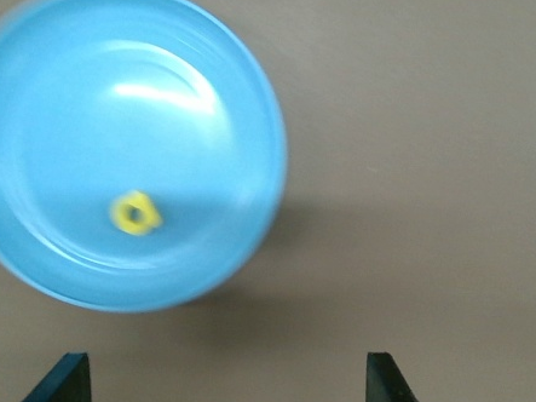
[request] how far left or right do the fingers have to go to be in line with the blue plate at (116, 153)
Tell me briefly.
[reply] 8.1 cm left, approximately.
[request] What is the up/down distance the TCP must travel in the tool frame to align with the blue plate? Answer in a sentence.
[reply] Moving 7.1 cm up aligns it.
[request] Approach-axis distance from fingertips to the blue plate, please. Tell me briefly.
[reply] About 14.3 cm along the axis.
